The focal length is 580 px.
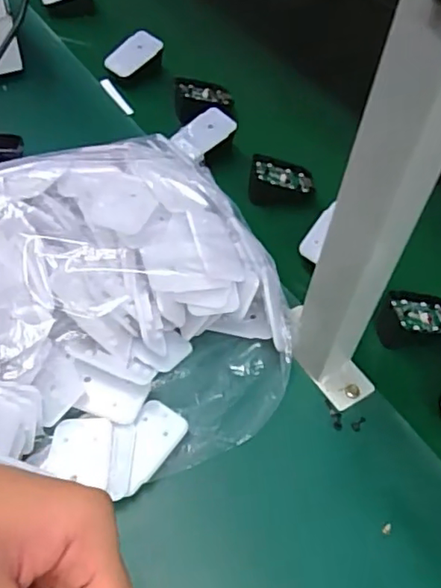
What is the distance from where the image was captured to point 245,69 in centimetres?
100.6

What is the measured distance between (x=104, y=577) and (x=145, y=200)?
0.333m

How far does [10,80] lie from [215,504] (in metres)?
0.554

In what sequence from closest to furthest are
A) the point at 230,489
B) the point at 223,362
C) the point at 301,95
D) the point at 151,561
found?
1. the point at 151,561
2. the point at 230,489
3. the point at 223,362
4. the point at 301,95

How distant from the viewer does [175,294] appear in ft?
1.451

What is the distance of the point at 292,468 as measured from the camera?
1.418ft

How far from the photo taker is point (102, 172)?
0.498 m

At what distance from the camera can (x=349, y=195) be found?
34.0cm

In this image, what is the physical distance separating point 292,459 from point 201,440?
7.0cm

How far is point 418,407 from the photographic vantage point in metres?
0.475

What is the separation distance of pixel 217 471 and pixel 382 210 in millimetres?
225

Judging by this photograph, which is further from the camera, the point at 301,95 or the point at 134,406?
the point at 301,95

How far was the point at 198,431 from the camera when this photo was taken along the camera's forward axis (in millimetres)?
439

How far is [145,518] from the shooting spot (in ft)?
1.295

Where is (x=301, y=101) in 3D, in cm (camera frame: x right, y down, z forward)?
(14.2, -33.2, 98.7)

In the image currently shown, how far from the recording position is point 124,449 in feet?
1.371

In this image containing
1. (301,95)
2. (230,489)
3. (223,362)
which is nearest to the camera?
(230,489)

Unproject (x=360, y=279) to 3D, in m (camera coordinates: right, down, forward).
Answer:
(0.093, -0.009, 0.379)

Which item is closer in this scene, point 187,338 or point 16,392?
point 16,392

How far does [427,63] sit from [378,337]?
282 millimetres

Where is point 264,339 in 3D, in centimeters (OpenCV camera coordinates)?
(3.7, 3.9, 47.9)
